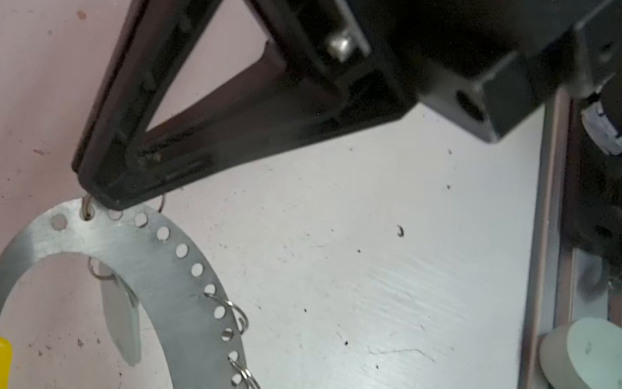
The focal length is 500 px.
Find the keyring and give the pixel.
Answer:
(239, 315)

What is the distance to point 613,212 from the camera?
0.37 metres

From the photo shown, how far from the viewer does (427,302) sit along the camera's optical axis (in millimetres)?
309

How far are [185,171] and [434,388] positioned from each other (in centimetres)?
21.1

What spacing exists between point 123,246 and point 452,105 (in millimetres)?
87

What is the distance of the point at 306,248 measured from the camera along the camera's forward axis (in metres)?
0.30

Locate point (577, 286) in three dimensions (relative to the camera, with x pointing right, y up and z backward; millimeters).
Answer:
(146, -52, -346)

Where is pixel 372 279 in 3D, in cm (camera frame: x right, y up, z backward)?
(3.1, -4.6, -30.4)

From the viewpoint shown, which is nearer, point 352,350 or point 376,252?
point 352,350

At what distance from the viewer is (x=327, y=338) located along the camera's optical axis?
278mm

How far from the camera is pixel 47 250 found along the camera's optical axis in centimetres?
12.5

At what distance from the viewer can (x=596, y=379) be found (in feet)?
0.95

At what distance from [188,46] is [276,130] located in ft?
0.10

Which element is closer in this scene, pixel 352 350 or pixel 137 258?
pixel 137 258

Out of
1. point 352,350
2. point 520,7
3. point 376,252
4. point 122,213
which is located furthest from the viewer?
point 376,252

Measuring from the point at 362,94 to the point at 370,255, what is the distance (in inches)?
7.66

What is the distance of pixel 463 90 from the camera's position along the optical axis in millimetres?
111

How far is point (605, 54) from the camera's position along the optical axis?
0.364 ft
